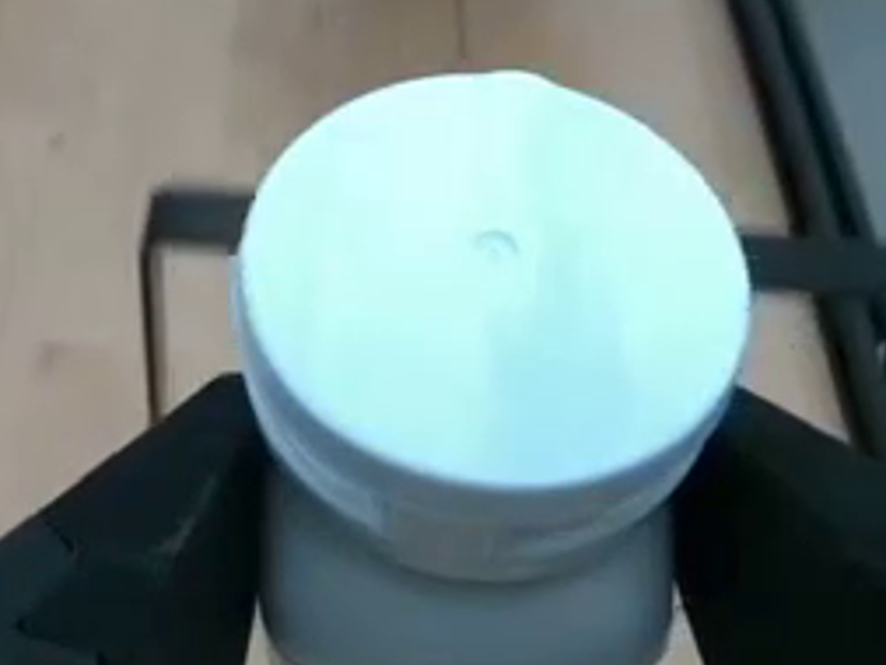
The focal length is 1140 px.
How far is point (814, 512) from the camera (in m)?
0.07
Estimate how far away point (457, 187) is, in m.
0.09
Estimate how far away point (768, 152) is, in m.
0.43
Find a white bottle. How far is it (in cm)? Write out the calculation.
Pixel: (492, 295)
Edge pixels: (267, 442), (702, 442)
Size in pixels = 702 - 267 = 435 px
Real size ≈ 3.1 cm
Depth = focal length * real size / size in pixels = 1140 * 3.1 / 435 = 8.1 cm
